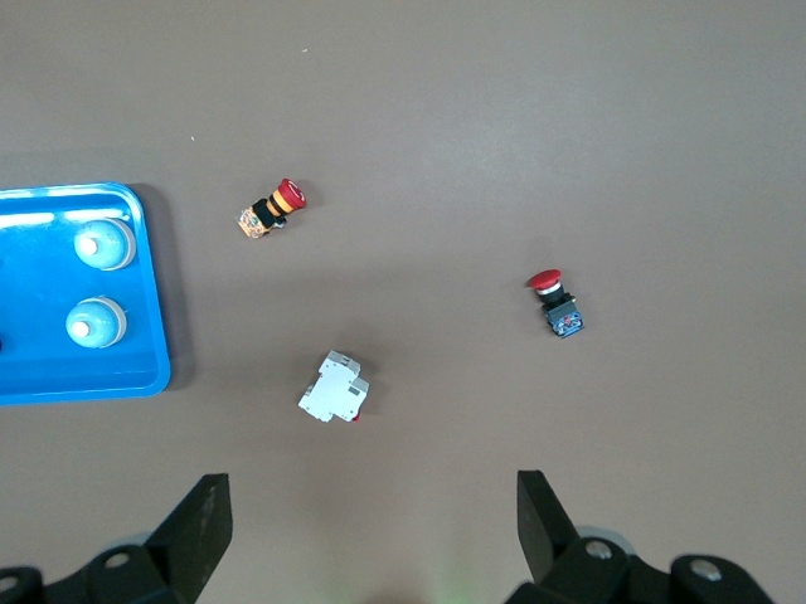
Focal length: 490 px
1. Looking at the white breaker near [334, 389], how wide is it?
6.2 centimetres.
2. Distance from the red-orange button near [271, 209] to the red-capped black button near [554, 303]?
35.0 centimetres.
